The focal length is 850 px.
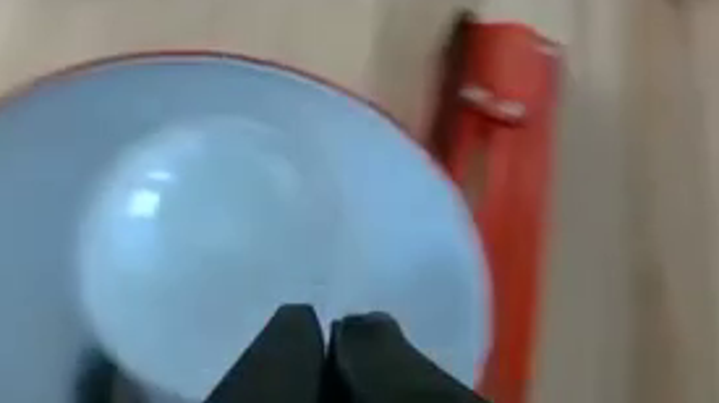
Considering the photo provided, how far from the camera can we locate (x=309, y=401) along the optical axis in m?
0.08

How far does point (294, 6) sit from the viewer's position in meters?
0.37

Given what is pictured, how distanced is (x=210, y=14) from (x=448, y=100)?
11.3cm

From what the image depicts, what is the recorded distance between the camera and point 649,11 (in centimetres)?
37.5

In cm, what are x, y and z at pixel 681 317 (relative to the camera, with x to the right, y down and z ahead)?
(10.8, 4.0, 30.6)

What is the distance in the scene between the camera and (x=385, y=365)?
0.281 feet

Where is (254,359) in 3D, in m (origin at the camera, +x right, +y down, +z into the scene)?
(-0.011, 0.016, 0.086)

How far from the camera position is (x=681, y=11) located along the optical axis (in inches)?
14.77

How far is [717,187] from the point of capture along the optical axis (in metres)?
0.33

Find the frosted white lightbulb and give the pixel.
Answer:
[205, 255]

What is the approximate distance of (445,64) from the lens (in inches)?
13.77

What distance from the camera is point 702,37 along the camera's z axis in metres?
0.37

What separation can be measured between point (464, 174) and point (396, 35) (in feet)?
0.29

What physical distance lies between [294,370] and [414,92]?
273 mm
